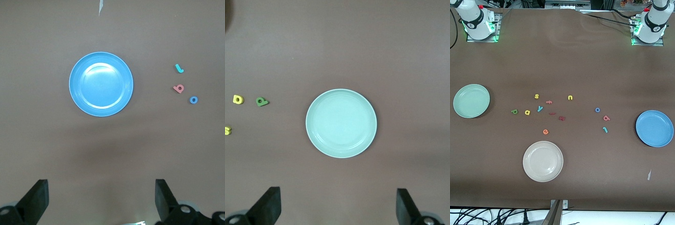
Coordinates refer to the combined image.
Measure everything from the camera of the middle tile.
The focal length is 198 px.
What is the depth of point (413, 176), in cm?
60.4
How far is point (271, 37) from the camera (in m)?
0.532
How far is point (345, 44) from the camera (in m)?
0.529
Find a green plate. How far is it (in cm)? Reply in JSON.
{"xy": [341, 123], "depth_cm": 57.2}
